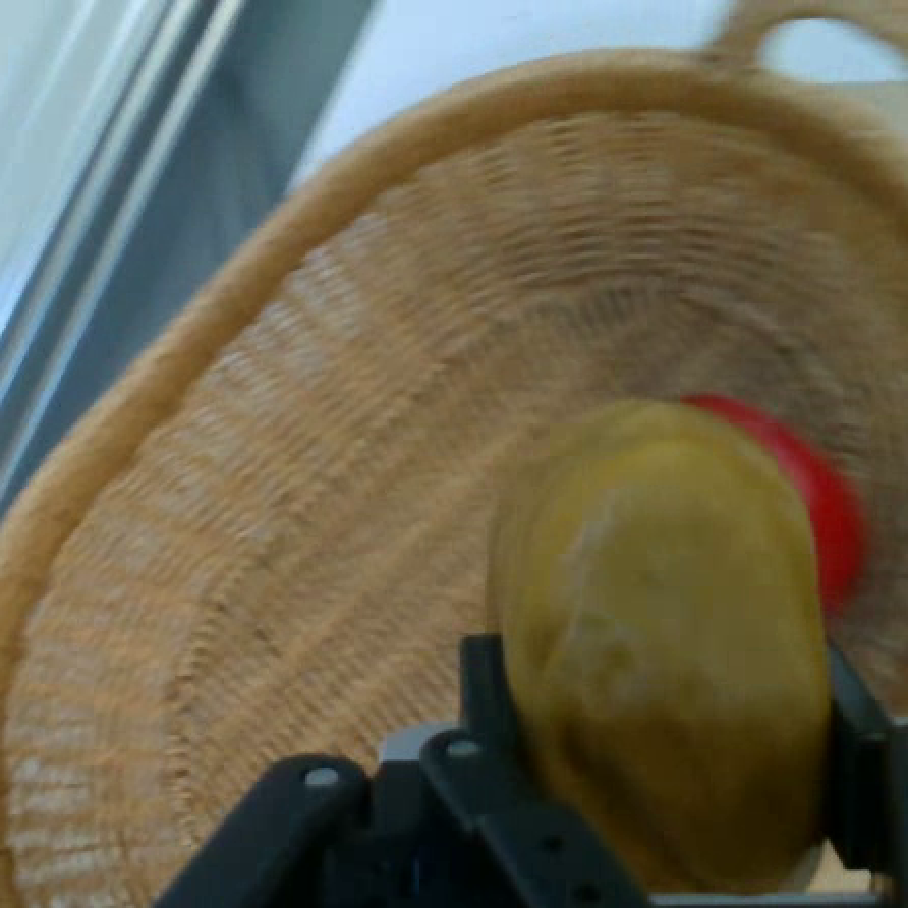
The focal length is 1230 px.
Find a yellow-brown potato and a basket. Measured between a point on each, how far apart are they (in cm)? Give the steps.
Yellow-brown potato: pixel (656, 611), depth: about 15.0 cm
Basket: pixel (231, 581), depth: about 46.2 cm
Offset across the image: about 10.2 cm
Depth offset = 46.2 - 15.0 = 31.2 cm
Straight-line distance = sqrt(offset across the image^2 + depth offset^2) = sqrt(10.2^2 + 31.2^2) = 32.8 cm
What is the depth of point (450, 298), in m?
0.45
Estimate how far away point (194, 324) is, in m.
0.43
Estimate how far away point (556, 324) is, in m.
0.44
